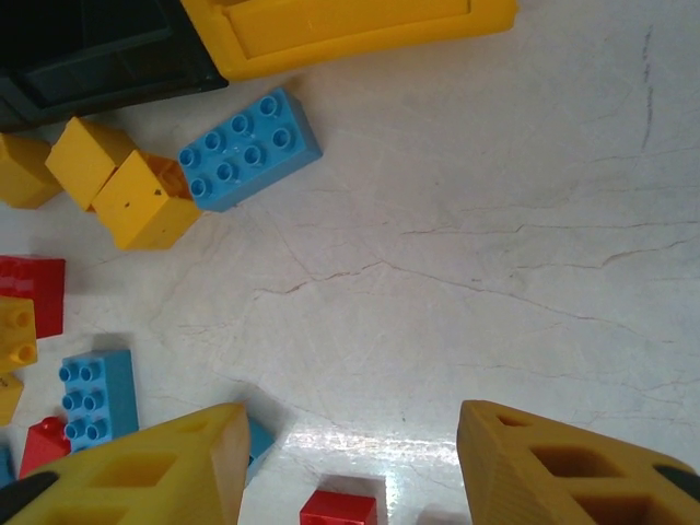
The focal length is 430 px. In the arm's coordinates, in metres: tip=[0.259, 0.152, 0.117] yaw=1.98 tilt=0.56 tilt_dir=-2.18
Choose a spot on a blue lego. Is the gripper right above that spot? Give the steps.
Blue lego: pixel (249, 148)
Where the gripper would land: (424, 342)
Offset right in the image ≈ -0.073 m
Offset up in the image ≈ 0.088 m
Image right, in the arm's axes = (cos(yaw), sin(yaw)) = (cos(1.98), sin(1.98)) = (-0.398, 0.917)
Image up, in the arm's axes = (-sin(yaw), cos(yaw)) = (-0.917, -0.398)
Move = offset right × image right + offset up × image up = -0.073 × (-0.398, 0.917) + 0.088 × (-0.917, -0.398) = (-0.052, -0.102) m
Target = tip + move = (0.259, 0.152) + (-0.052, -0.102) = (0.207, 0.050) m
Length of the move = √((-0.052)² + (-0.102)²) = 0.114 m
Lined up (within 0.02 m)? 0.114 ≥ 0.02, so no
